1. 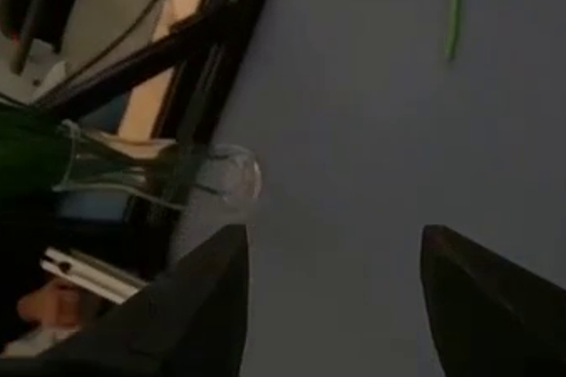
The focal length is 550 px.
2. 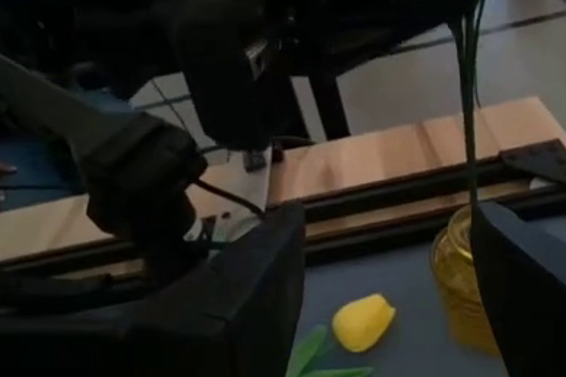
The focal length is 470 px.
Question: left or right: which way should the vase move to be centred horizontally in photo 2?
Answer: left

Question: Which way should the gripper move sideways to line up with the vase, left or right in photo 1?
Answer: left

